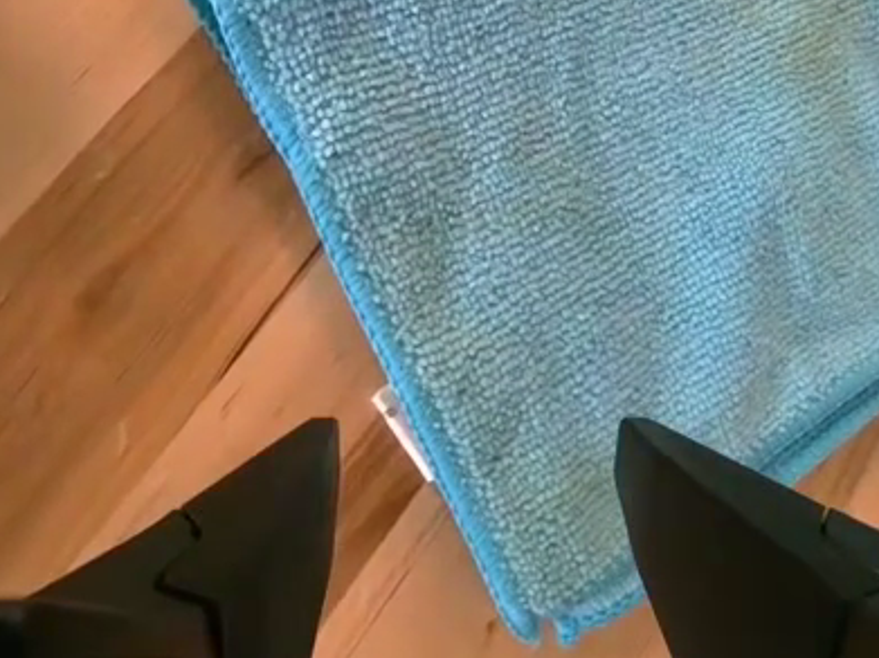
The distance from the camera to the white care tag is fourteen centimetres.
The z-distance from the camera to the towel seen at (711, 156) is sixteen centimetres.
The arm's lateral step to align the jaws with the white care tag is two centimetres left.
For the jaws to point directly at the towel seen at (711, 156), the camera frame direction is up.
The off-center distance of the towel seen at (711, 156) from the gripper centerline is five centimetres right.
